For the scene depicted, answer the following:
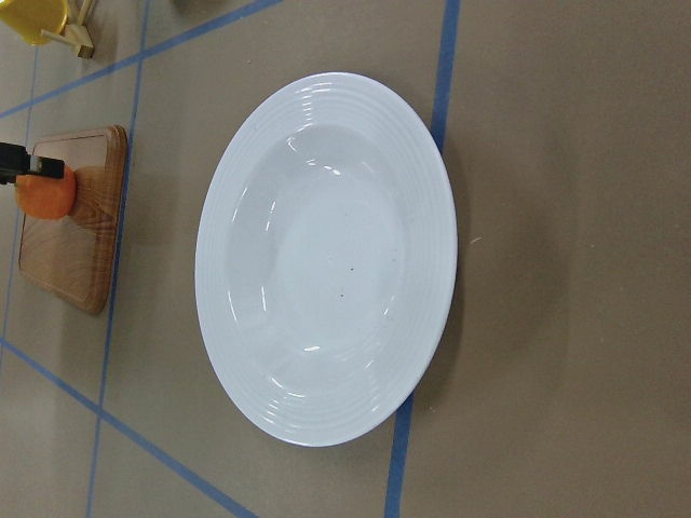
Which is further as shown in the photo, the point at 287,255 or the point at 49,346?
the point at 49,346

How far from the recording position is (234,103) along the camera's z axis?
0.42 meters

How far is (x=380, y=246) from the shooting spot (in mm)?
297

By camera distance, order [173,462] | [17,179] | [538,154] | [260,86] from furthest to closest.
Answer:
1. [17,179]
2. [173,462]
3. [260,86]
4. [538,154]

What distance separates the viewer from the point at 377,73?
0.32 metres

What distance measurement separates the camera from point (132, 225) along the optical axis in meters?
0.54

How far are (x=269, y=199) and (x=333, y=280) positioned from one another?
0.261ft

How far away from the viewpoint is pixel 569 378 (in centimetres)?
22.8

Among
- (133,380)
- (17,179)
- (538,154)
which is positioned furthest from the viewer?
(17,179)

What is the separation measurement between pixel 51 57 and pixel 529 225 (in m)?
0.81

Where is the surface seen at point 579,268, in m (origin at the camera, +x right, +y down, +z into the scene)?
(0.107, 0.005, 0.229)

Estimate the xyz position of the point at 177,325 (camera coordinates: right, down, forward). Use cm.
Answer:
(-15.5, 6.3, 46.0)

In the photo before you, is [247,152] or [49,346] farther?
[49,346]

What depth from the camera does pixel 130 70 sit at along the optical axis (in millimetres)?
572

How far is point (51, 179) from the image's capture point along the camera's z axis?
0.59m

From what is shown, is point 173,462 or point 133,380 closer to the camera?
point 173,462

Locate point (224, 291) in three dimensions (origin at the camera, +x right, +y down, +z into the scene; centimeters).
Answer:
(-8.9, 2.5, 36.3)

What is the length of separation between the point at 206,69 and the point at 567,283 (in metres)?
0.38

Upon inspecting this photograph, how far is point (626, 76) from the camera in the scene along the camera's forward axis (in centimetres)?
22.1

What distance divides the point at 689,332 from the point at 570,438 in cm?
6.9

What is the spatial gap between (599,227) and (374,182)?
0.13 metres

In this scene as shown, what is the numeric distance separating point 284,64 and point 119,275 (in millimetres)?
313

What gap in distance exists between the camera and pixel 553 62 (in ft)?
0.80
